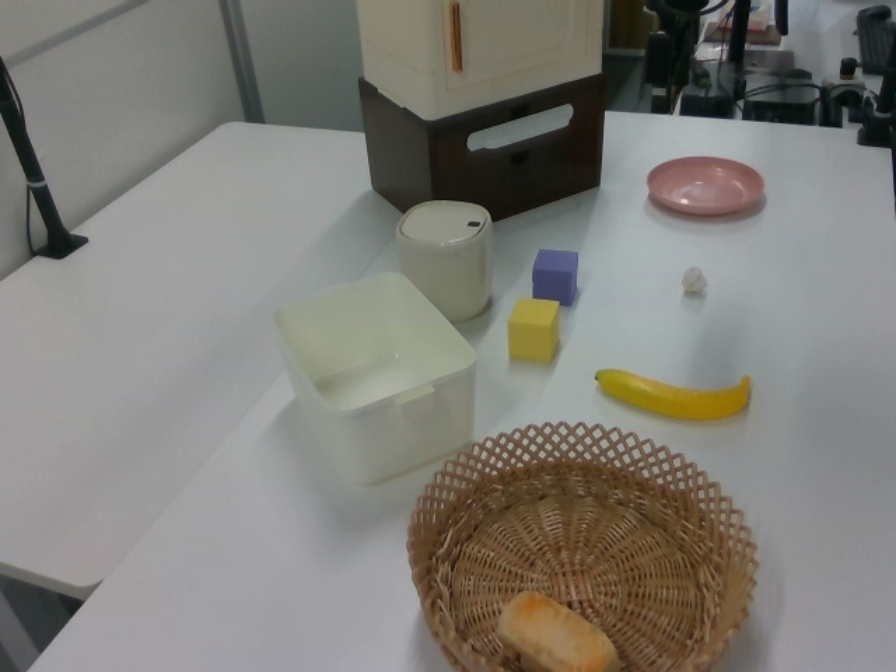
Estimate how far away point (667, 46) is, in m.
0.975
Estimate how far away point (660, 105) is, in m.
1.035
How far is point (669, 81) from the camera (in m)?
1.011
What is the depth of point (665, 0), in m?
0.977
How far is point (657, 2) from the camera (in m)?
0.984
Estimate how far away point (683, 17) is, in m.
1.010
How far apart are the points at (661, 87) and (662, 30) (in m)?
0.065
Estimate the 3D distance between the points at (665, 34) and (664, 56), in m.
0.024
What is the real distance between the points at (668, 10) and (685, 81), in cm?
14.2
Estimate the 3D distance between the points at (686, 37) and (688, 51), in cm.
7.3
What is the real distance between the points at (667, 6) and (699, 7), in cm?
3.7
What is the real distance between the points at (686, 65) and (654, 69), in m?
0.098
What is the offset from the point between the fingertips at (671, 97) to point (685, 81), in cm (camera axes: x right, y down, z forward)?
2.4, -2.7, 2.4
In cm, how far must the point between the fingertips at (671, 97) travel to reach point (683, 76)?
4.5
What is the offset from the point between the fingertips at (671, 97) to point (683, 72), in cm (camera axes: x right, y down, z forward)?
2.1, -3.7, 1.8
